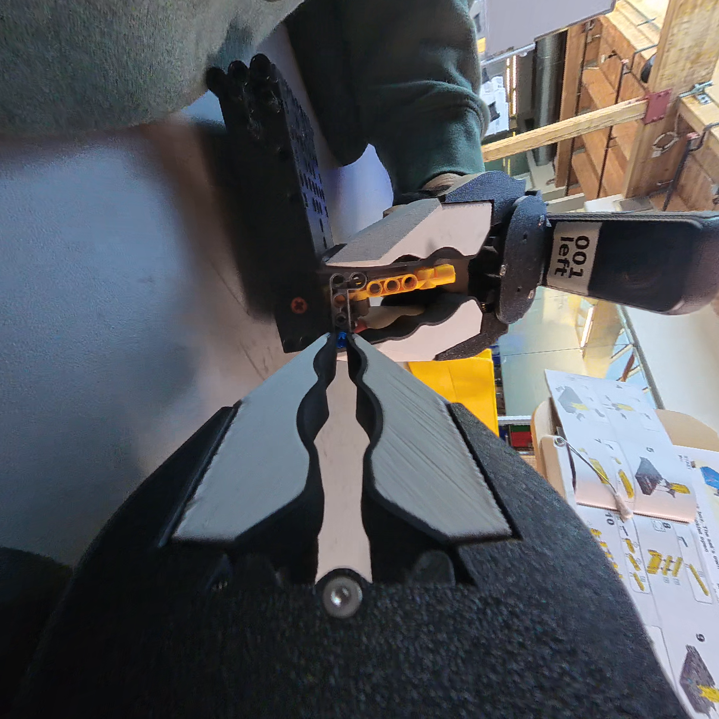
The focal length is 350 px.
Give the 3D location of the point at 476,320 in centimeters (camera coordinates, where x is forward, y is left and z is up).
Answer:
(20.5, -6.7, 2.1)

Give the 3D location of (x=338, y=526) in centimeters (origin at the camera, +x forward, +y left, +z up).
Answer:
(21.9, 1.4, -10.8)

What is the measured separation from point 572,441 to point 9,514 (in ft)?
1.523

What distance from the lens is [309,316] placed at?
15.3cm

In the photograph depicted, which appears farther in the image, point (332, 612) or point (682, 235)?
point (682, 235)

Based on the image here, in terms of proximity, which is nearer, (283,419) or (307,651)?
(307,651)

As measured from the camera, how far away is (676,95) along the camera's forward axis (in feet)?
14.097

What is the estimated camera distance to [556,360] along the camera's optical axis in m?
4.708

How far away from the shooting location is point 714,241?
0.154 m

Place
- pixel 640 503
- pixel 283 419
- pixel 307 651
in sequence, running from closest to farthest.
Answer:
pixel 307 651, pixel 283 419, pixel 640 503

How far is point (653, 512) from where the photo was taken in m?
0.373

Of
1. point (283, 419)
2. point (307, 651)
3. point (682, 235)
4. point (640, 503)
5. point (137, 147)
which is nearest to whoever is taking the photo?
point (307, 651)

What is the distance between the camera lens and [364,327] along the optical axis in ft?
0.558

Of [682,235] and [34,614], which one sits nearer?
[34,614]

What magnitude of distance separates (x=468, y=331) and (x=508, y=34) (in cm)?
260.5

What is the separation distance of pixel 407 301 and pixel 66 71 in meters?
0.179

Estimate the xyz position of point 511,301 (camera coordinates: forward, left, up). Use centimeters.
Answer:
(21.4, -9.1, 3.4)

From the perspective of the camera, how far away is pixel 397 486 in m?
0.073

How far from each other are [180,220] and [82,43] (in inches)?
2.42

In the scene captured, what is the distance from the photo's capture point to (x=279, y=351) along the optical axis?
0.178 m

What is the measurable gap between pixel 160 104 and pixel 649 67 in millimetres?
6505

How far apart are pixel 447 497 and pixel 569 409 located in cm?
43.8

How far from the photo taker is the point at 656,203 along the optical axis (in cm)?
498.8
